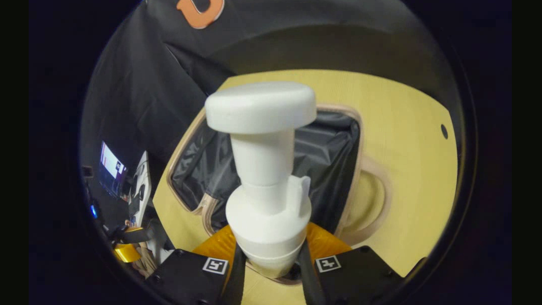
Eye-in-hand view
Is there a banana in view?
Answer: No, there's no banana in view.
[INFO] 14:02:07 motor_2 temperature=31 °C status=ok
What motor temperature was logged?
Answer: The logged motor temperature was 31 °C.
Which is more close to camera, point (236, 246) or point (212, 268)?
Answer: The closer one is point (212, 268).
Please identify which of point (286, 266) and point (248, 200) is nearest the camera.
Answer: I'd say point (248, 200).
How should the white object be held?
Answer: Upright, with a gentle, steady grip.
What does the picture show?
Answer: A fisheye view of a gripper holding a white object with a wide round top, above a dark-lined open bag or case on a pale yellow surface.
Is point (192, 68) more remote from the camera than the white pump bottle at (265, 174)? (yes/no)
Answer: Yes
